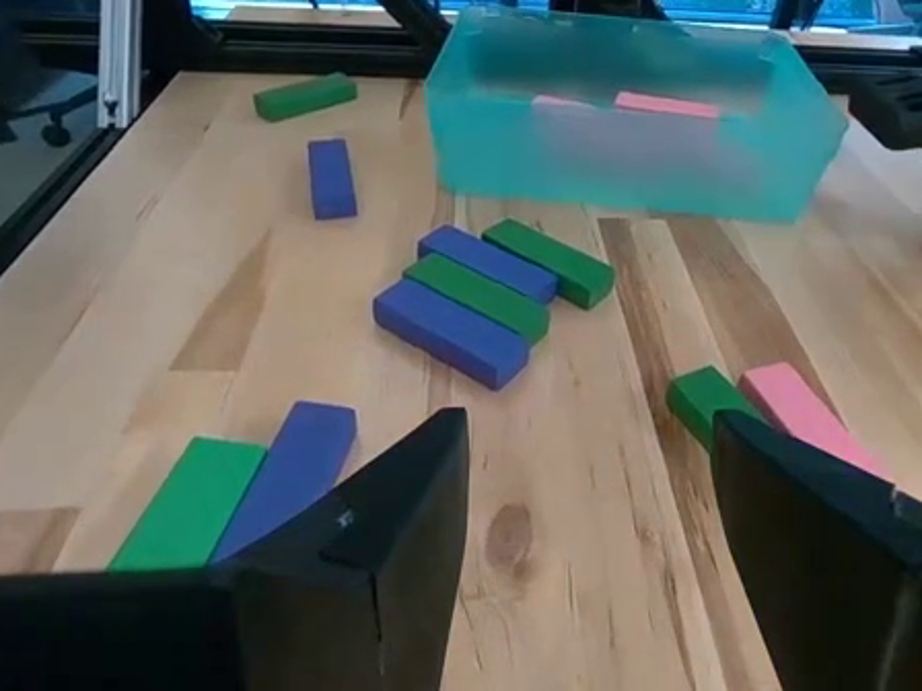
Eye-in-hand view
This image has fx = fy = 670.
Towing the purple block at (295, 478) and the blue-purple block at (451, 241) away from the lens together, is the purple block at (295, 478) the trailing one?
yes
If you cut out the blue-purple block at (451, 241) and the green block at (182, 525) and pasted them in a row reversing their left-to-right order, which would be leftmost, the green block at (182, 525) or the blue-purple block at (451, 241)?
the blue-purple block
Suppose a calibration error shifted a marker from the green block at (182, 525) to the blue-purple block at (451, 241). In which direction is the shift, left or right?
right
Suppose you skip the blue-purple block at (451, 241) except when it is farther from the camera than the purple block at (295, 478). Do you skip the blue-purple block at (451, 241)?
no
